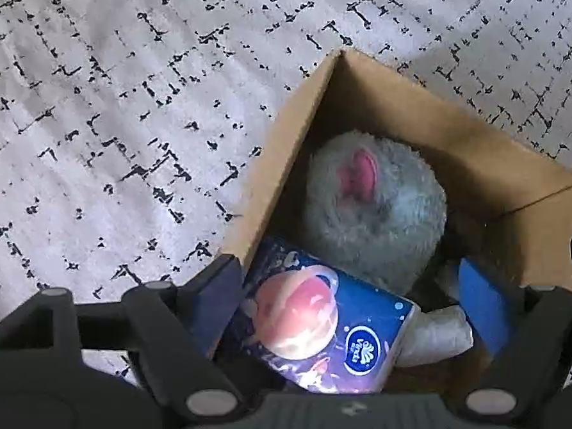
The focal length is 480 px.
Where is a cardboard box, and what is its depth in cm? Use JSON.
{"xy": [525, 203], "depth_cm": 27.1}
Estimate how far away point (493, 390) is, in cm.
6.3
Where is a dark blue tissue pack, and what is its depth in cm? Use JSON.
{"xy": [323, 327], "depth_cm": 17.7}
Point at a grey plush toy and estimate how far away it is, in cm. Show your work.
Location: (376, 203)
Endpoints: (307, 179), (440, 237)
Apparent size = √((440 - 307)² + (237 - 179)²) = 145 px
Physical size ≈ 7.1 cm
Distance = focal length · physical size / apparent size = 480 · 7.1 / 145 = 23.5 cm
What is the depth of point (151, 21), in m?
0.282
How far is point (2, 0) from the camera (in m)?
0.231
